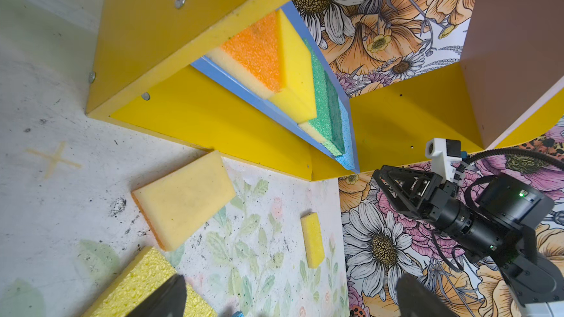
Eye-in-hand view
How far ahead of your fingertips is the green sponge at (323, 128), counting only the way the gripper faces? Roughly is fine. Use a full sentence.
Along the gripper's pointing direction, the green sponge at (323, 128) lies ahead of the fingertips by 8 inches.

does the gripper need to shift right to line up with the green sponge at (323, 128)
yes

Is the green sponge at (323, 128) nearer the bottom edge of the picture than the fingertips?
No.

